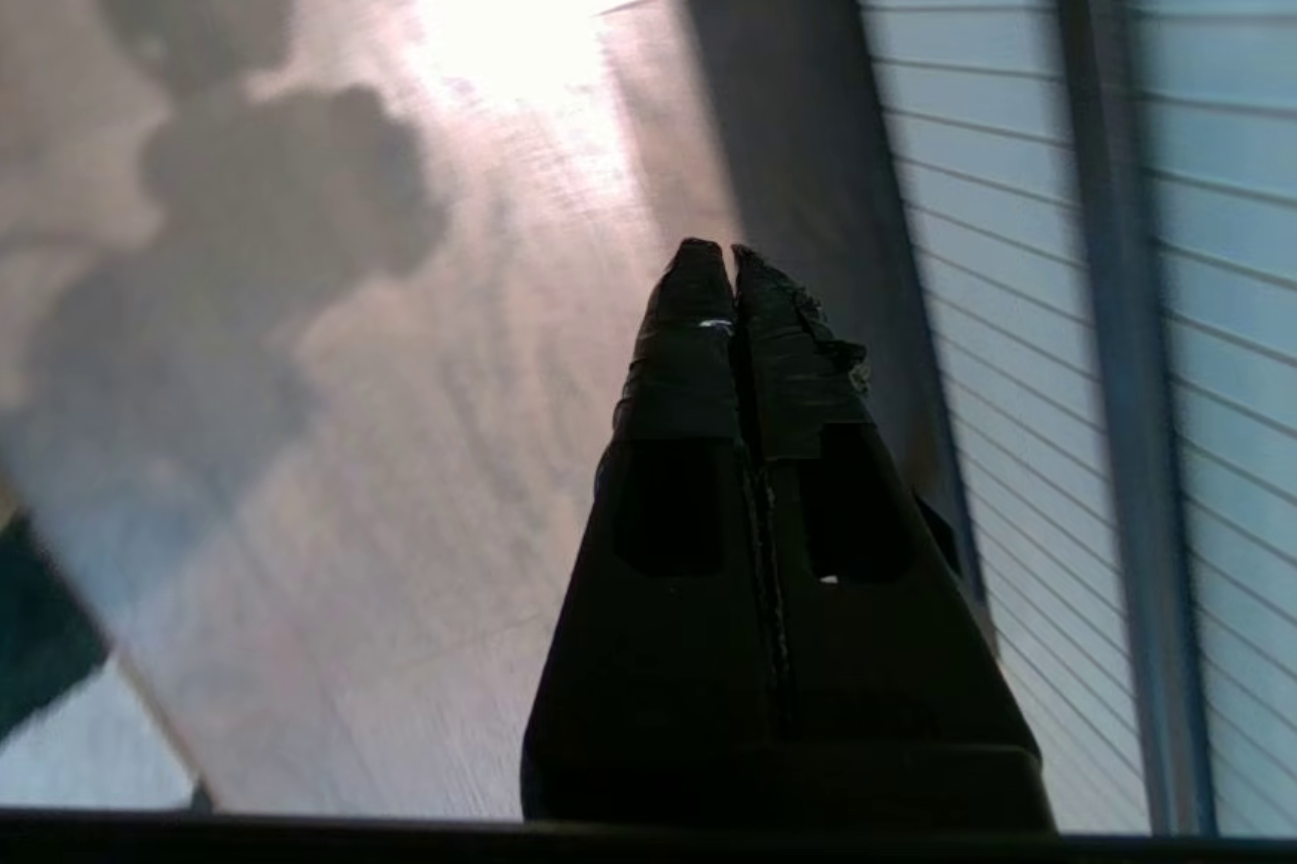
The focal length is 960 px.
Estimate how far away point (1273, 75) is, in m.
0.207
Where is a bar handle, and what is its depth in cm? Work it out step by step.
Pixel: (1105, 239)
Endpoints: (1090, 316), (1166, 307)
Apparent span = sqrt((1166 - 1090)^2 + (316 - 307)^2) = 77 px
True span ≈ 2.1 cm
Depth = focal length * true span / apparent span = 960 * 2.1 / 77 = 26.2 cm
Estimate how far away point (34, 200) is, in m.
0.440
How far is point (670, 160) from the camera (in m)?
0.505
